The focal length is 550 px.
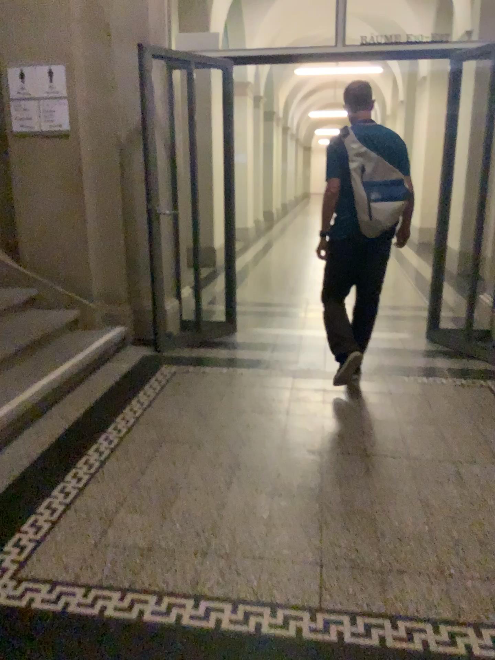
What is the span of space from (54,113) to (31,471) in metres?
2.59

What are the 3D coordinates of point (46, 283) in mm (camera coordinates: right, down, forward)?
(-1506, -295, 4172)

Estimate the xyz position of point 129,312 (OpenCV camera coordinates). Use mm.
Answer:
(-940, -86, 4434)

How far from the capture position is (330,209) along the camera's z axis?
326cm

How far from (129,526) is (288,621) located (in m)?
0.73

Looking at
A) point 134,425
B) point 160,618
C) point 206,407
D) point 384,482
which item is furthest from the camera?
point 206,407

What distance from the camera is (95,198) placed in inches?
163

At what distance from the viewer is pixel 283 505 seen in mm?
2207

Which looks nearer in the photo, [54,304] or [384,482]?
[384,482]

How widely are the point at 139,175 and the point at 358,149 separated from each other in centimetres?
184

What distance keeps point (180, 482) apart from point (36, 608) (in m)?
0.80

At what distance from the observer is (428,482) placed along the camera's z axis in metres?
2.37

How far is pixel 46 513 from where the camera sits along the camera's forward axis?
2.16 metres

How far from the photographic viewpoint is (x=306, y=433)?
2824 mm

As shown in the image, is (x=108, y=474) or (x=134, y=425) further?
(x=134, y=425)

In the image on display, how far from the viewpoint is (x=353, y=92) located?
3.13 m

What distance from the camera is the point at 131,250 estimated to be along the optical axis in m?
4.39

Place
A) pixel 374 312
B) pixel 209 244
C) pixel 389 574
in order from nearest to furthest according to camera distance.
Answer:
pixel 389 574 < pixel 374 312 < pixel 209 244

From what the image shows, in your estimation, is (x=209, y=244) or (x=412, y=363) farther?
(x=209, y=244)

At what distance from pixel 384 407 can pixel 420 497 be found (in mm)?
916

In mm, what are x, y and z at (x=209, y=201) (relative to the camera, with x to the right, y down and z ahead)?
(-311, -1007, 4590)

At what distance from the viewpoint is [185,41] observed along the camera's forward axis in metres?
4.47

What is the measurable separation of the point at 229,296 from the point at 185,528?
2848 mm
